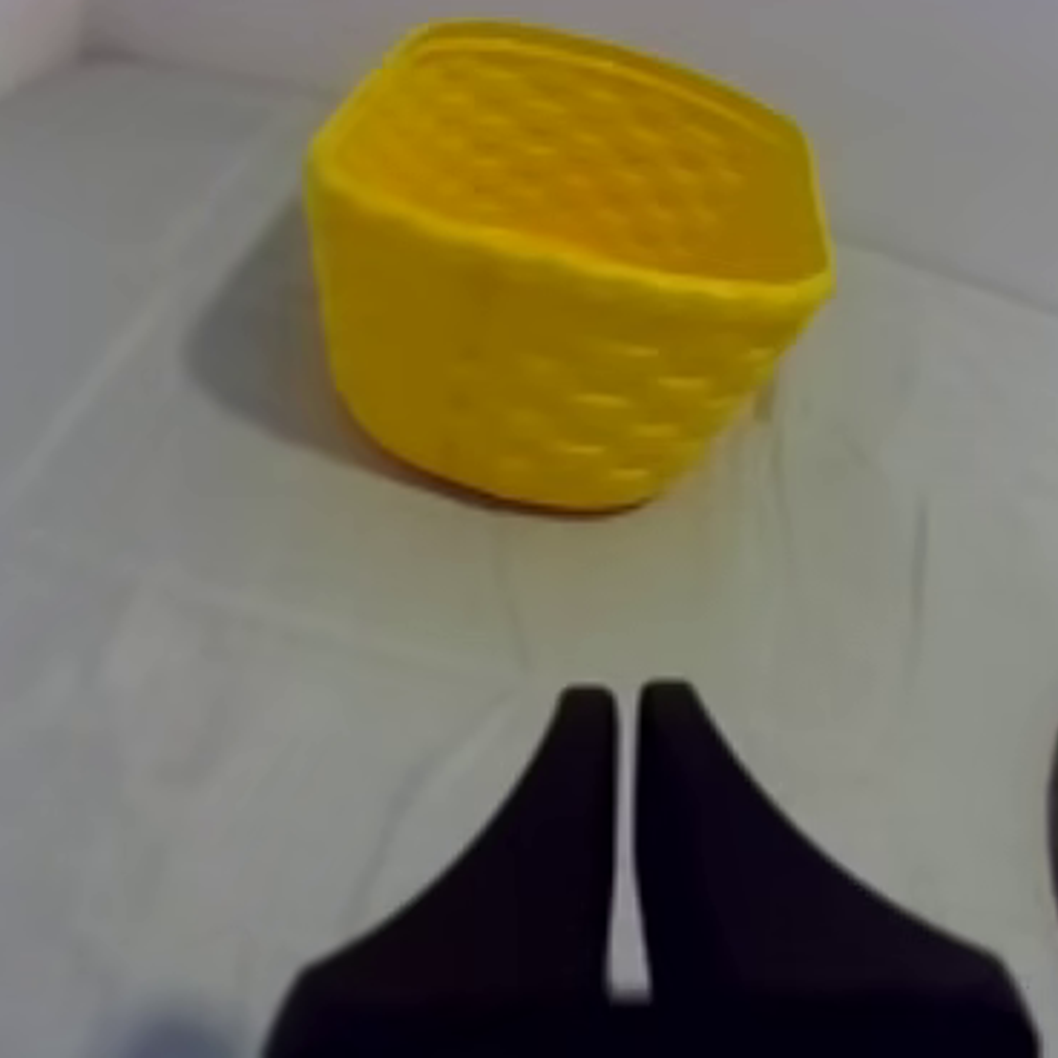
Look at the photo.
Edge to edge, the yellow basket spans 17.7 cm.
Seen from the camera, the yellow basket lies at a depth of 34.8 cm.
